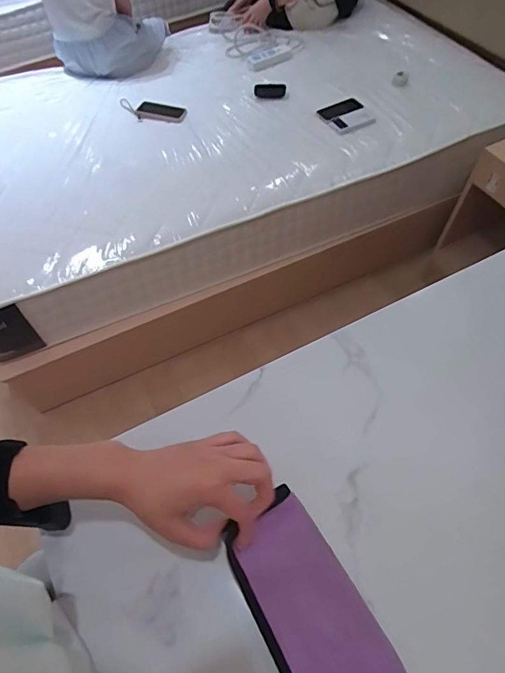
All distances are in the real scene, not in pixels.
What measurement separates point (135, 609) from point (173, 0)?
104.52 inches

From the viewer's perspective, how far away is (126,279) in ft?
3.945

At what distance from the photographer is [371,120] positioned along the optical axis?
1.402 m

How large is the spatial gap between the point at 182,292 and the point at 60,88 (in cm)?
92.3

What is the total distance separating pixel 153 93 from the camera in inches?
58.25

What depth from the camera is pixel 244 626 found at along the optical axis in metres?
0.397

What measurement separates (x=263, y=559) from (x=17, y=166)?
1456 millimetres

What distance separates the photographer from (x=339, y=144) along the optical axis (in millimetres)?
1401

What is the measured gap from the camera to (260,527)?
0.422 metres

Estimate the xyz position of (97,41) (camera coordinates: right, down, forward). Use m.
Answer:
(-0.538, -1.007, 1.497)

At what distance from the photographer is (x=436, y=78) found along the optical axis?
4.968 feet

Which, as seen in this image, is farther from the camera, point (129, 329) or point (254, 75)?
point (254, 75)

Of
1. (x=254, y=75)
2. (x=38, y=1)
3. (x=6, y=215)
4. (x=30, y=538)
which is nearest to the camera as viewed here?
(x=30, y=538)

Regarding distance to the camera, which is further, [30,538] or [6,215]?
[6,215]

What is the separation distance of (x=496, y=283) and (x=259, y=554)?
0.458 m

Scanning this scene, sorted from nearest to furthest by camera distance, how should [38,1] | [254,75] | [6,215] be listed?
[6,215] < [254,75] < [38,1]

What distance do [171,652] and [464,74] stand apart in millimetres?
1787

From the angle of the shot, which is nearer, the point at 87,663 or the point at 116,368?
the point at 87,663

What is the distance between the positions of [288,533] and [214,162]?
1260 millimetres

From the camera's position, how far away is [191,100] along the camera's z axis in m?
1.489

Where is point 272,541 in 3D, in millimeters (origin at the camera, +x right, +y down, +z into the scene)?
(18, 200, 420)

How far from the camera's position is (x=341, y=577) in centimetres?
40.7

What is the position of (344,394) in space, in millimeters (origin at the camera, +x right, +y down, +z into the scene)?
(108, 71, 527)
